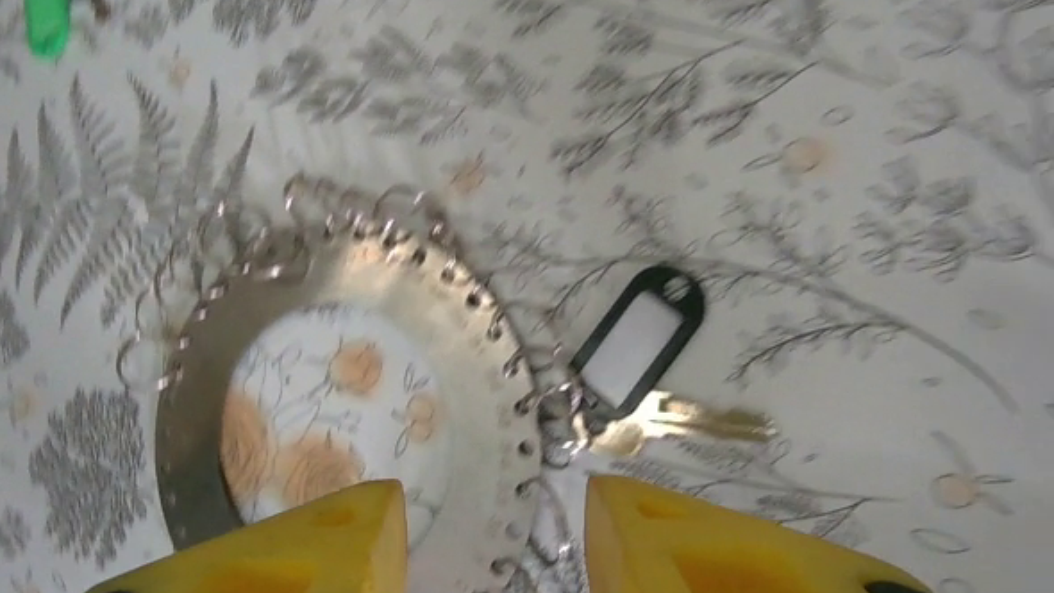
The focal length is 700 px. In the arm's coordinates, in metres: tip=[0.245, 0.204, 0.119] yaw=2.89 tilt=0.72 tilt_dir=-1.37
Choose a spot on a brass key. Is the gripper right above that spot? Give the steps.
Brass key: pixel (699, 424)
Going straight down, the gripper lands at: (629, 446)
Gap right in the picture ≈ 0.019 m
Gap up in the picture ≈ 0.006 m
Picture right, in the arm's axes = (cos(yaw), sin(yaw)) = (cos(2.89), sin(2.89)) = (-0.969, 0.249)
Picture up, in the arm's axes = (-sin(yaw), cos(yaw)) = (-0.249, -0.969)
Move = gap right × picture right + gap up × picture up = 0.019 × (-0.969, 0.249) + 0.006 × (-0.249, -0.969) = (-0.020, -0.001) m
Goal = tip + move = (0.245, 0.204) + (-0.020, -0.001) = (0.225, 0.203) m
Length of the move = √((-0.020)² + (-0.001)²) = 0.02002 m
Lined up (within 0.02 m)? 0.02002 ≥ 0.02, so no
